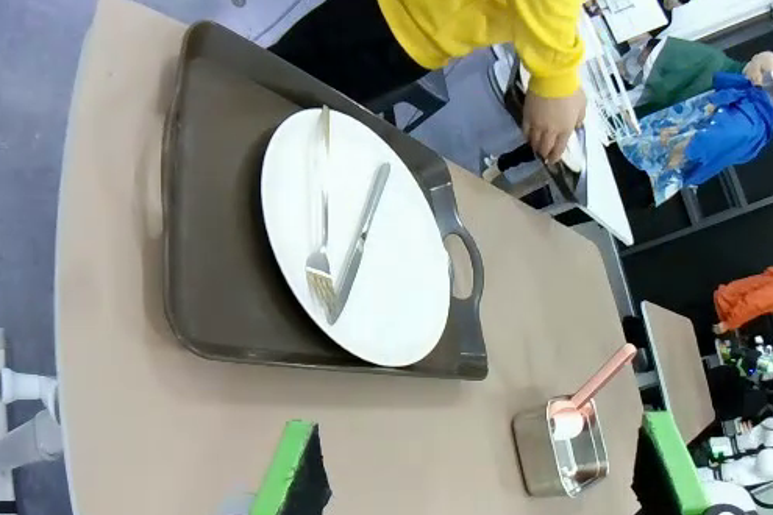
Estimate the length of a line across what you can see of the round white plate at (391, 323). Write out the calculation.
Physical size ≈ 25.1 cm
Opposite edges: (293, 115), (416, 360)
Size in pixels = sqrt((416 - 293)^2 + (360 - 115)^2) = 274 px
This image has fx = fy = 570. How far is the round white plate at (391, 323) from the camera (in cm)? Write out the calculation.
Depth = focal length * physical size / size in pixels = 570 * 25.1 / 274 = 52.2 cm
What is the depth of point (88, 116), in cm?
31.7
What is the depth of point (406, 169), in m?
0.623
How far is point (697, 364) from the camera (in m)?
2.757
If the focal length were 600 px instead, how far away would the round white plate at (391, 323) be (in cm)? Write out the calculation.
Depth = focal length * physical size / size in pixels = 600 * 25.1 / 274 = 55.0 cm
